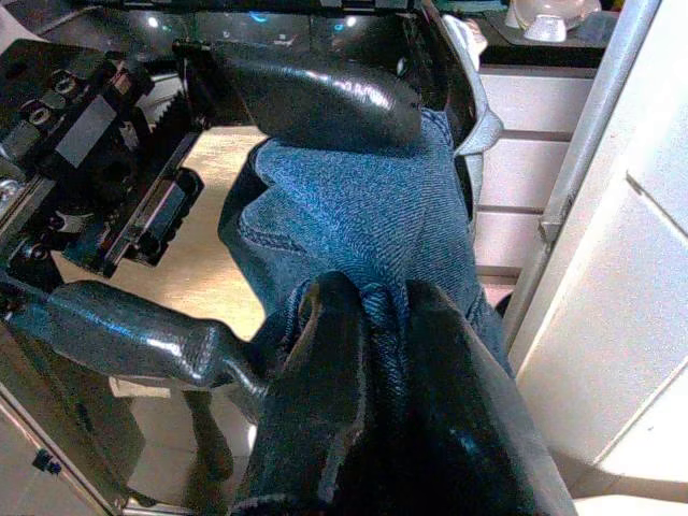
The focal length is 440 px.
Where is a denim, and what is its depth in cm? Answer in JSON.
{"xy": [381, 217], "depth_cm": 9.7}
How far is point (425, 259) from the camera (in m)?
0.103
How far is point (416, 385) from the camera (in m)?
0.065
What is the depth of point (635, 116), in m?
0.263
